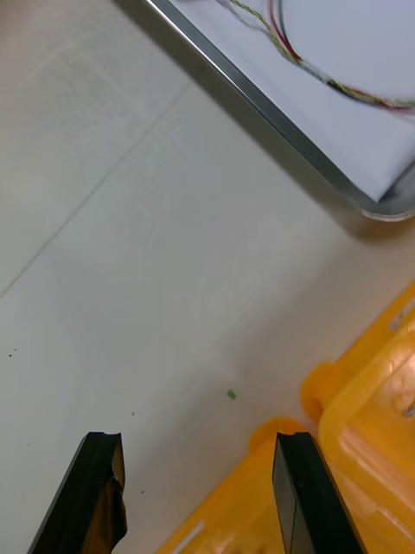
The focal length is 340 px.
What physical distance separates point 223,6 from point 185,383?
0.296m

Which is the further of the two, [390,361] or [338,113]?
[338,113]

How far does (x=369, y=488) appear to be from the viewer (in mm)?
213

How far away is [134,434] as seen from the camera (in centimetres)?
27.4

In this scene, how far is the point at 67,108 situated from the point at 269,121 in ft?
0.510

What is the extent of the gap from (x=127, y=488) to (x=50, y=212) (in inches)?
9.09

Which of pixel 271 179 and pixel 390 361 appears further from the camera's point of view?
pixel 271 179

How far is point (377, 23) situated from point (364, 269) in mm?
191

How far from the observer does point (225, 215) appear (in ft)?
0.881

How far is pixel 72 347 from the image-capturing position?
10.66 inches

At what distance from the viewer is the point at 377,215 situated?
253 mm

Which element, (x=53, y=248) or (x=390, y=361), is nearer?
(x=390, y=361)

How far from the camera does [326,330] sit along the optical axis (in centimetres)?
27.5

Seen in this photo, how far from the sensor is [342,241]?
0.891 ft

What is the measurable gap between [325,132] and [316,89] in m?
0.033

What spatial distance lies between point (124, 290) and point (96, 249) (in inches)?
1.53

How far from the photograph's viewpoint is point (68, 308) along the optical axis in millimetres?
269

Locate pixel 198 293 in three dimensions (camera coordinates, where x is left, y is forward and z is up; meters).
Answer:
(0.001, 0.270, -0.013)

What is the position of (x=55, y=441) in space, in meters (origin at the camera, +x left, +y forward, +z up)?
(0.117, 0.273, -0.133)

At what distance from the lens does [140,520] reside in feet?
0.912

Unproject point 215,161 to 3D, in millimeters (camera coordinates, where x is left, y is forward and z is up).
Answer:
(-12, 266, 90)
